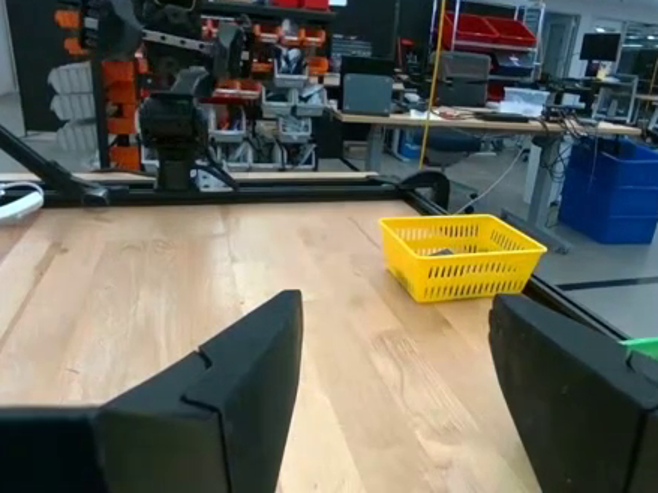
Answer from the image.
tcp to the yellow basket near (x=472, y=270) along the approach axis, how far
(Unit: centimeters) Just the number. -> 34.0
How far left or right should I steer the arm to line up with the yellow basket? (Unit: centimeters) Just the number. Use signs: + is right. -> 11.4
